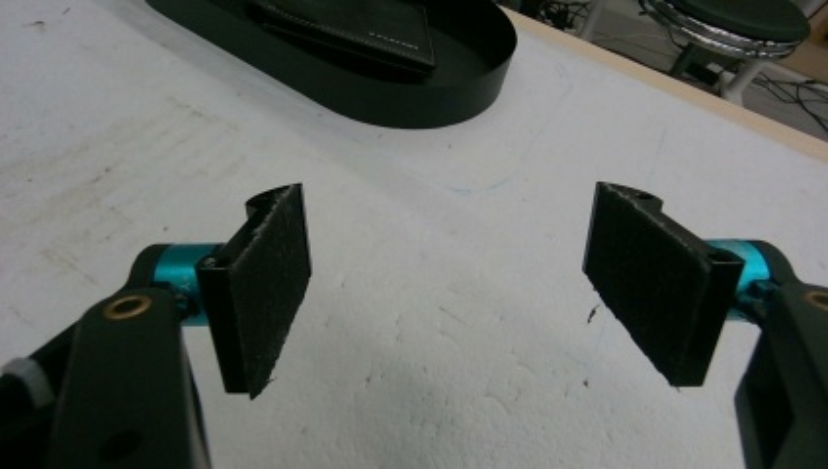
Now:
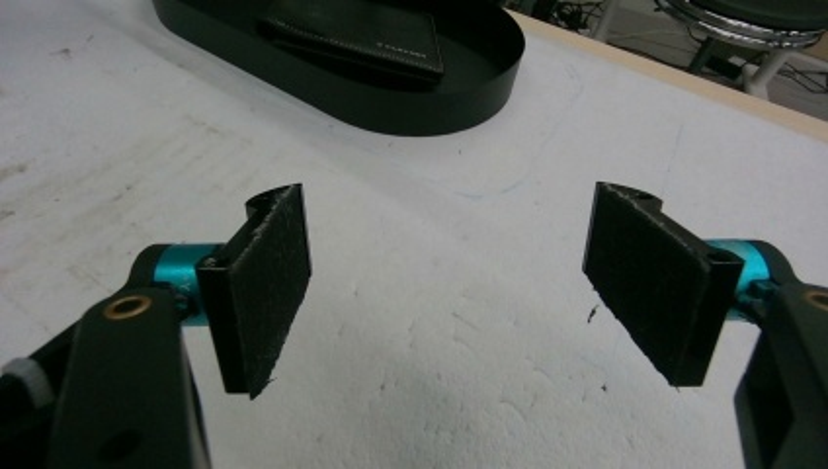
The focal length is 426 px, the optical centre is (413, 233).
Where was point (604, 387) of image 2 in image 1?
[585, 382]
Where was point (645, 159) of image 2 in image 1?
[630, 160]
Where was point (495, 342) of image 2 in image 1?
[480, 337]
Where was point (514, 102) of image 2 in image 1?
[504, 98]
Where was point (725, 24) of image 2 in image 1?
[707, 31]
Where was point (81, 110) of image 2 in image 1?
[56, 86]
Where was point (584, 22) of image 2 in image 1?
[571, 22]
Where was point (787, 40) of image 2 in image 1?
[764, 49]
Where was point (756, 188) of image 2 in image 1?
[734, 192]
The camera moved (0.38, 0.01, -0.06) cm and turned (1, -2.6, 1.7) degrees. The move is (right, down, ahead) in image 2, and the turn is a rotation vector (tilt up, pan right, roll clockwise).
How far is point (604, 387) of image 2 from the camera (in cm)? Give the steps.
Same point in image 1: (585, 382)
Lens distortion: small
Corrected for the turn = (585, 382) rotated by (-1, 2.6, -1.7) degrees = (614, 388)
Disparity in x = 614 - 604 = 10 px
Pixels from centre = 614 - 413 = 201 px
Depth = (focal length · move right - pixels from centre · move ahead) / disparity = (426 · 0.38 - 201 · (-0.06)) / 10 = (161.88 - (-12.06)) / 10 = 173.94 / 10 = 17.4 cm
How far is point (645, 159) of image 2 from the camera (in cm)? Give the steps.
Same point in image 1: (630, 160)
Lens distortion: small
Corrected for the turn = (630, 160) rotated by (-1, 2.6, -1.7) degrees = (652, 159)
Disparity in x = 652 - 645 = 7 px, too small to triangulate
Depth by eye ≈ 25.7 cm
